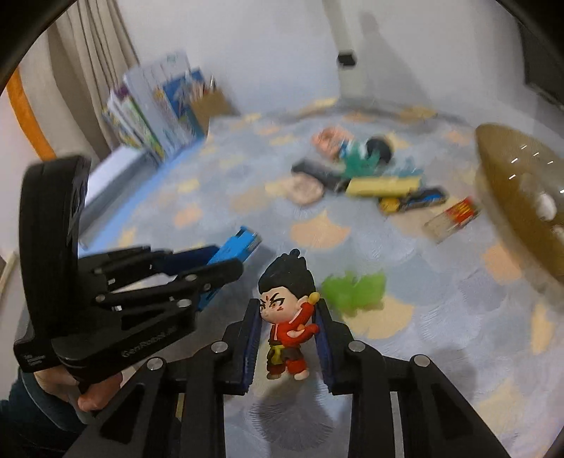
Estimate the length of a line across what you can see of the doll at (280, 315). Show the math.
True size ≈ 2.5 cm
Opposite edges: (262, 317), (312, 313)
Size in pixels = √((312 − 262)² + (317 − 313)²) = 50 px
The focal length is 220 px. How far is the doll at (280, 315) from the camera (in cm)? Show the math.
Depth = focal length × true size ÷ size in pixels = 220 × 2.5 ÷ 50 = 11.0 cm
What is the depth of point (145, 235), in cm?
29.2
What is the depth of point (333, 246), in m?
0.19
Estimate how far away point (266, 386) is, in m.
0.13
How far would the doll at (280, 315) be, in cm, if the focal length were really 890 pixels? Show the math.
Depth = focal length × true size ÷ size in pixels = 890 × 2.5 ÷ 50 = 44.5 cm
